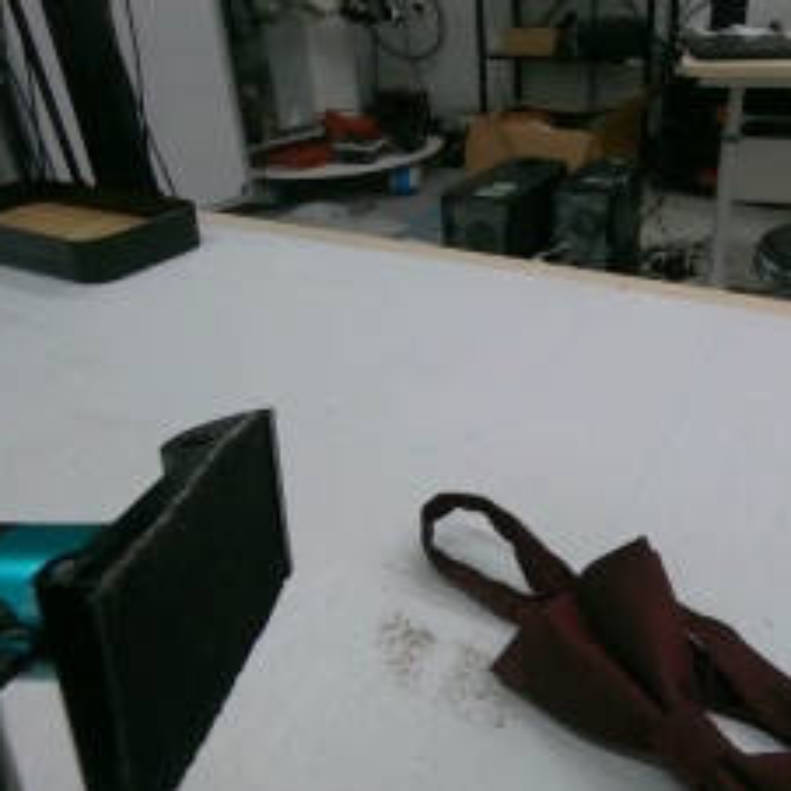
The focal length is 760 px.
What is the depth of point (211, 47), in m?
2.413
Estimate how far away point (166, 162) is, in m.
2.379
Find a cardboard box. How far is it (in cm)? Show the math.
Location: (572, 134)
Opposite edges: (467, 148), (640, 125)
Size in pixels = √((640 - 467)² + (148 - 125)²) = 175 px
Real size ≈ 63.6 cm
Depth = focal length × real size / size in pixels = 760 × 63.6 / 175 = 276.2 cm
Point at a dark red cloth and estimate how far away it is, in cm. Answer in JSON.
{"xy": [628, 663], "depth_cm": 20.3}
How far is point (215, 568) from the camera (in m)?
0.080
